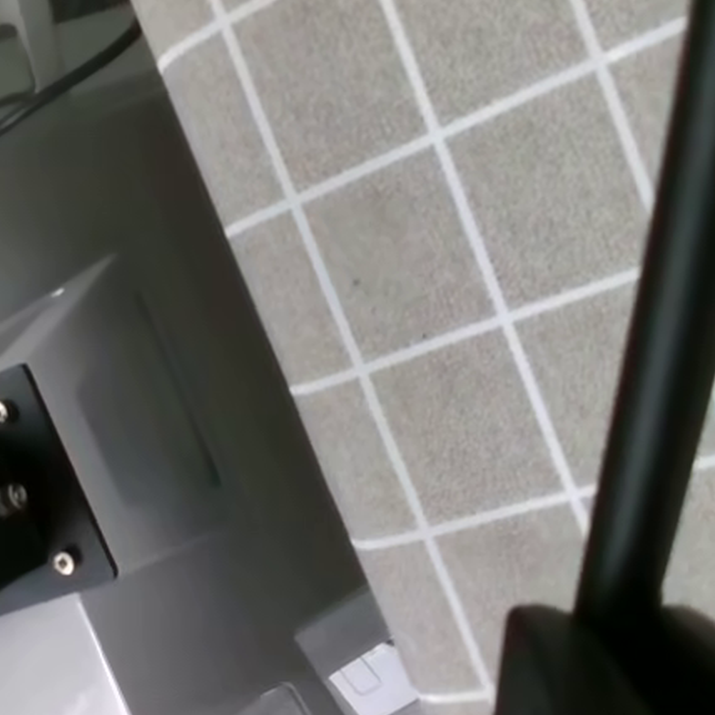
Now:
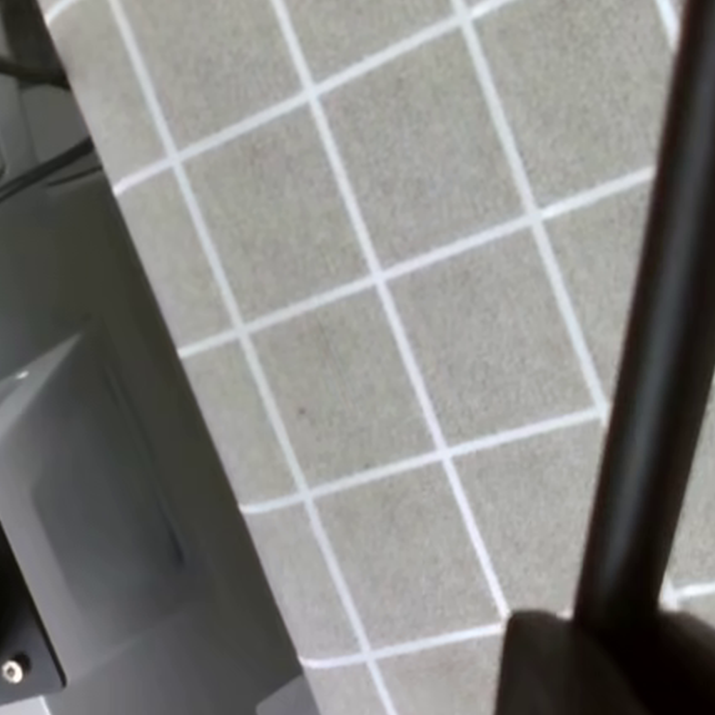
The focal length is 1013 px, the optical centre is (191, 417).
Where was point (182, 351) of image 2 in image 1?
[231, 229]
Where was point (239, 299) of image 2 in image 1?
[291, 169]
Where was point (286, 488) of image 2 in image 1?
[340, 364]
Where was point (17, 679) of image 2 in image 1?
[69, 571]
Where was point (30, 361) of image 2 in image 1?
[66, 280]
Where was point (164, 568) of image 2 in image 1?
[203, 488]
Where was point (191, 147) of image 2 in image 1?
[240, 8]
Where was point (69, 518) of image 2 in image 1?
[112, 423]
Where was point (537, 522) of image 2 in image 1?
[602, 384]
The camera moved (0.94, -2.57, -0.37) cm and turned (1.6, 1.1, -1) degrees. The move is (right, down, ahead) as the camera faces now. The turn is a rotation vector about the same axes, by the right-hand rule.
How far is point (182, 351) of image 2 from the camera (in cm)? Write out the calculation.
In image 1: (231, 229)
Lens distortion: small
Without the rotation = (231, 229) rotated by (-1.6, -1.1, 1) degrees = (214, 259)
Shift in y = 259 - 351 = -92 px
Pixels from centre = 259 - 417 = -158 px
Depth = (focal length * move down - pixels from centre * move ahead) / shift = (1013 * (-2.57) - (-158) * (-0.37)) / (-92) = (-2603.41 - 58.46) / (-92) = -2661.87 / (-92) = 28.9 cm
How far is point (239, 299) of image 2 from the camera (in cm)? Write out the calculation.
In image 1: (291, 169)
Lens distortion: small
Without the rotation = (291, 169) rotated by (-1.6, -1.1, 1) degrees = (275, 201)
Shift in y = 201 - 299 = -98 px
Pixels from centre = 201 - 417 = -216 px
Depth = (focal length * move down - pixels from centre * move ahead) / shift = (1013 * (-2.57) - (-216) * (-0.37)) / (-98) = (-2603.41 - 79.92) / (-98) = -2683.33 / (-98) = 27.4 cm
